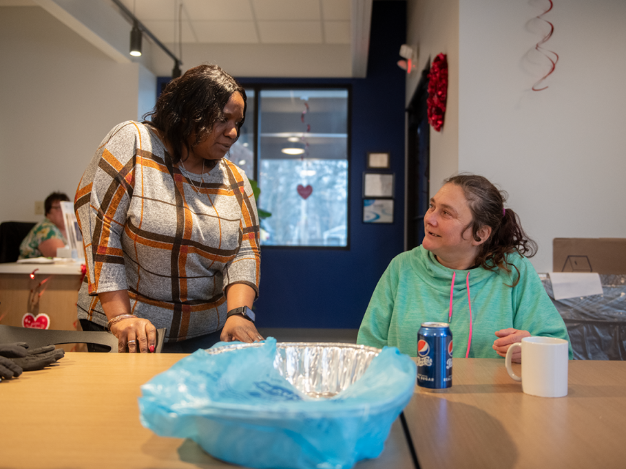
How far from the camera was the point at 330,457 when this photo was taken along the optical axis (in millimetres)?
523

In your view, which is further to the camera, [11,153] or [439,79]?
[11,153]

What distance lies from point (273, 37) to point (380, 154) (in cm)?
151

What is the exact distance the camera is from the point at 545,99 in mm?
2173

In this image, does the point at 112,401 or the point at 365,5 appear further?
the point at 365,5

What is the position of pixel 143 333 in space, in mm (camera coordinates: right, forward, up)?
(-402, 1169, -236)

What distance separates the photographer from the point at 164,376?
590 millimetres

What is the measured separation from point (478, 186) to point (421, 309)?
1.33ft

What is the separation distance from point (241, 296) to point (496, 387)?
2.36ft

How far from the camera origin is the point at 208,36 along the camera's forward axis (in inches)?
185

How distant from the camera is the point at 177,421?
1.74 ft

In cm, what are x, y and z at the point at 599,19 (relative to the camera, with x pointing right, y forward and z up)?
(127, 217, 95)

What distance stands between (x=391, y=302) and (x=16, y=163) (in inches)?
177

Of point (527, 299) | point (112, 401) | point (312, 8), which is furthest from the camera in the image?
point (312, 8)

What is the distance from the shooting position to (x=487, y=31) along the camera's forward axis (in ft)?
7.17

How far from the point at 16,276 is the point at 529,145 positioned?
273cm

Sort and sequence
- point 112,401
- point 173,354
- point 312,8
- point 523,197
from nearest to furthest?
point 112,401 < point 173,354 < point 523,197 < point 312,8

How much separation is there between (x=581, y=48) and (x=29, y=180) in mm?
4612

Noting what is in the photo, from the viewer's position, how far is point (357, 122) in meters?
4.80

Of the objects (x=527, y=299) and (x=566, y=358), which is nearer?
(x=566, y=358)

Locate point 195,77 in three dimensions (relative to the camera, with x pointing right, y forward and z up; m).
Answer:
(-0.32, 1.33, 0.42)

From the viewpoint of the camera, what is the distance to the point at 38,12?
464 cm

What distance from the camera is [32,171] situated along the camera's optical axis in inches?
184
